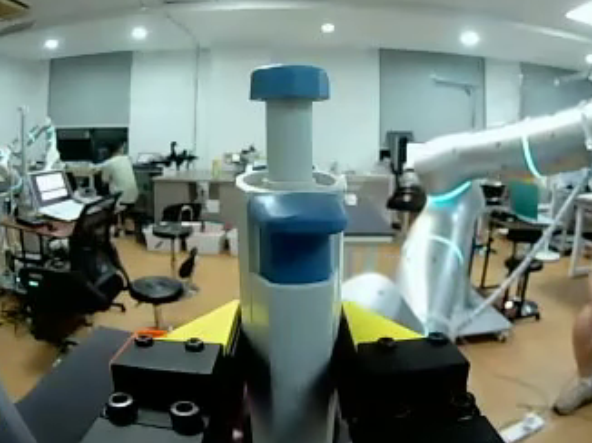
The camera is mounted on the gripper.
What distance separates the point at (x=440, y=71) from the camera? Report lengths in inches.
197.3 inches

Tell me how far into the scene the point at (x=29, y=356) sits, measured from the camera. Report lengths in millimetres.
1717 millimetres

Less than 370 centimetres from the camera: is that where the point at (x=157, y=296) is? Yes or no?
yes

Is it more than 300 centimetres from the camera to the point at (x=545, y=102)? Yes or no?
yes

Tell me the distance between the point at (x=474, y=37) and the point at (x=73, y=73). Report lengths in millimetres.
5742 millimetres

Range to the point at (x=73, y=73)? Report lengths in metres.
4.849 metres

